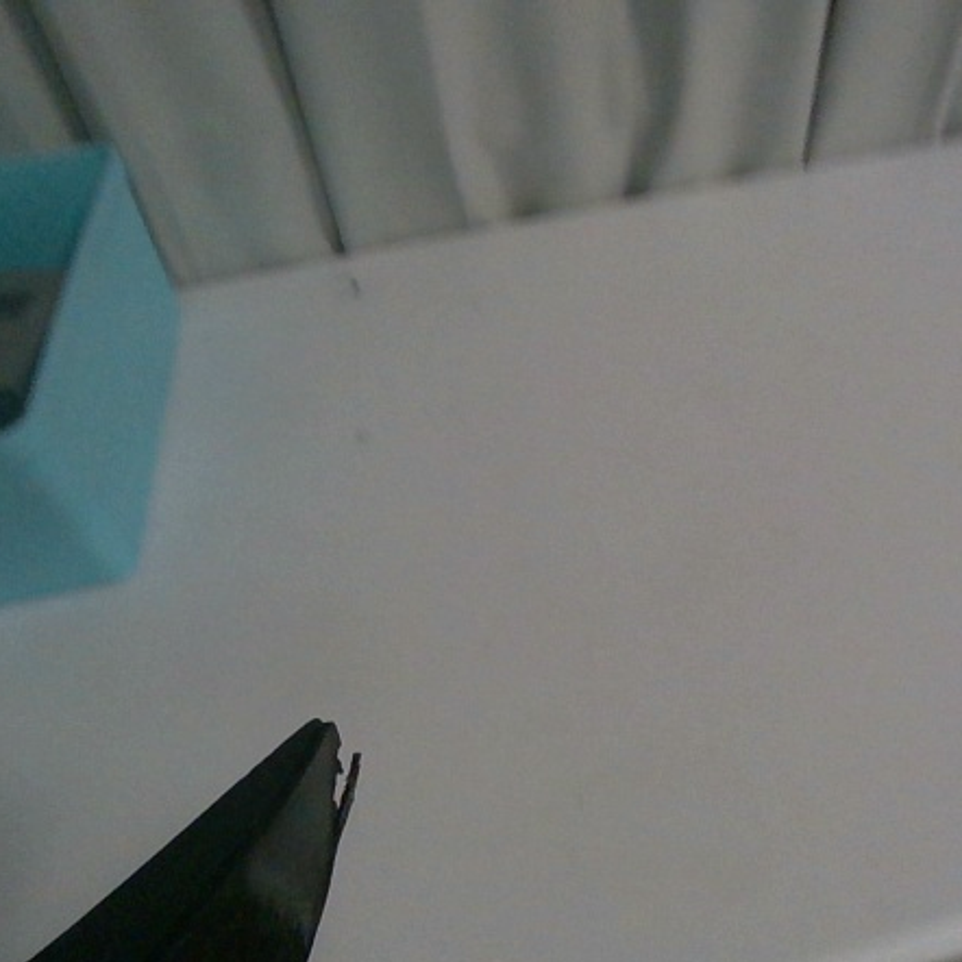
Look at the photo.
The blue box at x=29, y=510: how far in front of the fingers, along the direction the hand points?
Answer:
0.235 m
How far across, left or right, is the blue box from the jaws?
Answer:
0.238 m left
